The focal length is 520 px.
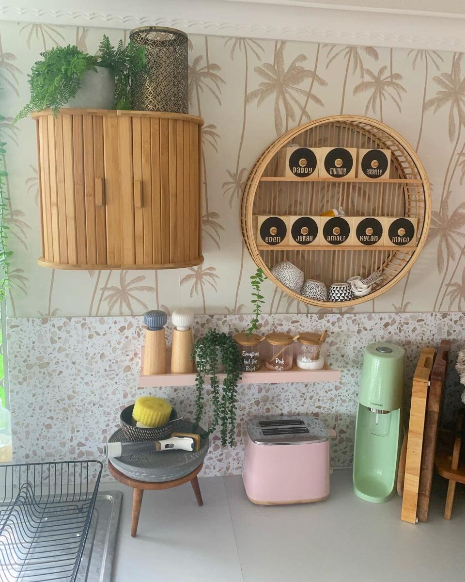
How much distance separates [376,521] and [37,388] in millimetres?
1186

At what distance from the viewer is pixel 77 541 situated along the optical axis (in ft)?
4.86

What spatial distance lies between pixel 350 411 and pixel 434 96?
45.3 inches

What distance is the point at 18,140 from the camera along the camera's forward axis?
159 centimetres

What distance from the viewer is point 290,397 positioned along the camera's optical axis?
1863 millimetres

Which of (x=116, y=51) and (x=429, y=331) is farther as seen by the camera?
(x=429, y=331)

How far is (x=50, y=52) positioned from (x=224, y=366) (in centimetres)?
102

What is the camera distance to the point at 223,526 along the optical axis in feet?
5.29

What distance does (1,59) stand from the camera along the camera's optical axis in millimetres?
1545

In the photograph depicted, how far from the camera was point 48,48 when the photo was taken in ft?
5.10

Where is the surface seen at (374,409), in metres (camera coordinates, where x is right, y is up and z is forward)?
(0.47, -0.39, 1.71)

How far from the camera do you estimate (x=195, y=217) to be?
1518mm

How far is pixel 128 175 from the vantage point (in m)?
1.41

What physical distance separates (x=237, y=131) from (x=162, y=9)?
1.38 ft

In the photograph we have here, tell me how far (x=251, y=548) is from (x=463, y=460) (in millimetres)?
798

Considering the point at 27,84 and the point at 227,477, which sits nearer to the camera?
the point at 27,84

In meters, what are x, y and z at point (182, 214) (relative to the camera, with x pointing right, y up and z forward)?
(-0.14, 0.22, 1.47)

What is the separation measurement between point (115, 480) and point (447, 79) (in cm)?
181

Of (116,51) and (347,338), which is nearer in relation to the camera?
(116,51)

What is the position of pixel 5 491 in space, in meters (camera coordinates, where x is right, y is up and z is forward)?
(-0.74, -0.65, 1.68)

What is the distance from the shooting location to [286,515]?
1675 mm
